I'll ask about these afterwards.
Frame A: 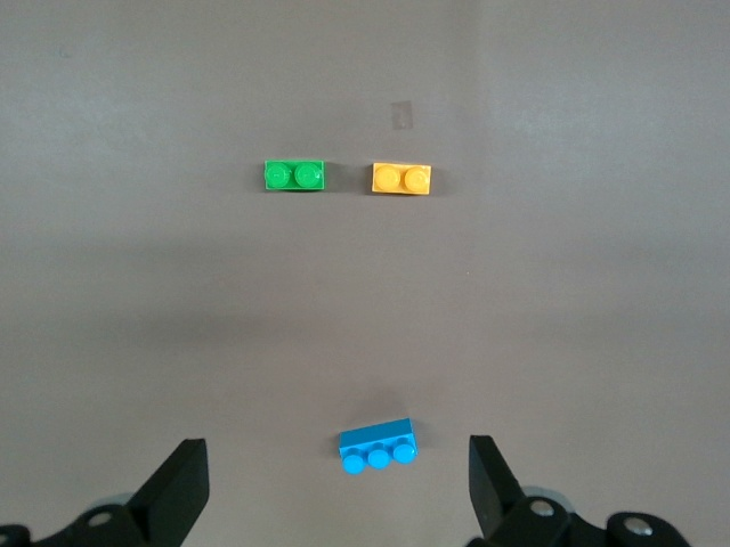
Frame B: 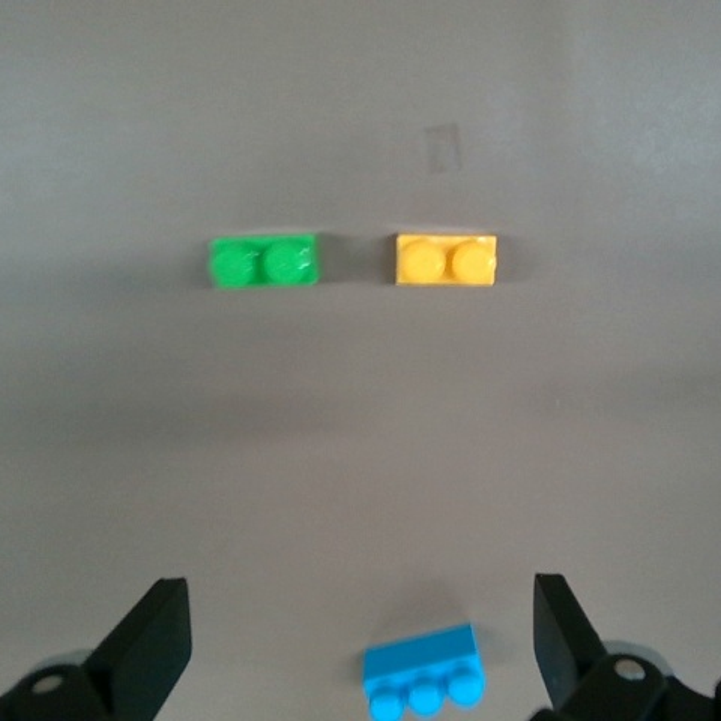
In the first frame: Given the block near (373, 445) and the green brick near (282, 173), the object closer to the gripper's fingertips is the green brick.
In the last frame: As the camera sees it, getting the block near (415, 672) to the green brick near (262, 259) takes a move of 10 cm left, 31 cm up and 10 cm back.
